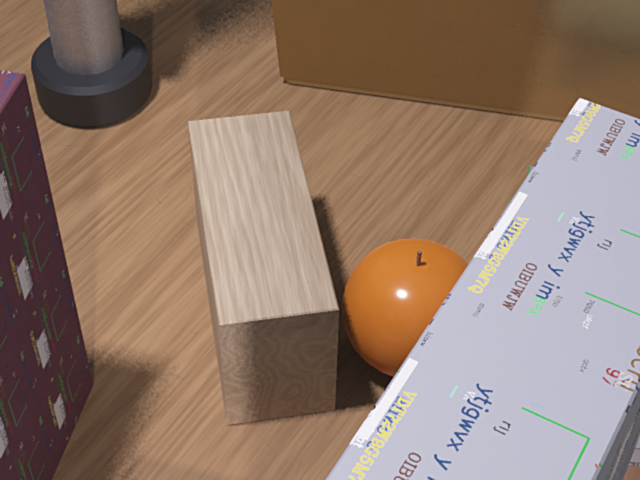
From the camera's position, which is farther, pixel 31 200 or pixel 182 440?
pixel 182 440

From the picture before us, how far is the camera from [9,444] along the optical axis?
524 millimetres

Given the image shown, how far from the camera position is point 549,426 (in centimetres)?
26.3

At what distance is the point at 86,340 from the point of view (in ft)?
2.15

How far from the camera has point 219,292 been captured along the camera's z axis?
1.858ft

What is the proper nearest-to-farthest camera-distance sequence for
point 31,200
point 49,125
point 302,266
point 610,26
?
1. point 31,200
2. point 302,266
3. point 610,26
4. point 49,125

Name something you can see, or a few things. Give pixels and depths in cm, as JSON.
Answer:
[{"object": "block", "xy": [263, 268], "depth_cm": 57.8}]

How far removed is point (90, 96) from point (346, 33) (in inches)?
6.92

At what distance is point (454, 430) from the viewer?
0.26m

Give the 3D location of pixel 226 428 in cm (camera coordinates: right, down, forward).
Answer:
(-5.1, 10.2, 61.4)

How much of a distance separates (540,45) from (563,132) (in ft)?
1.33

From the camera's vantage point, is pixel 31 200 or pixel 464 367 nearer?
pixel 464 367

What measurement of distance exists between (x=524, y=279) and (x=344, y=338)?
36.8cm

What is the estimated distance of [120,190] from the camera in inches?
29.13

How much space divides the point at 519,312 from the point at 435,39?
0.48 meters

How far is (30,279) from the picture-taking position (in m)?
0.52

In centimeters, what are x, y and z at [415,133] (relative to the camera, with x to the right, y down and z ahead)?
(6.6, -7.3, 78.3)

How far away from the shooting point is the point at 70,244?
2.317 feet
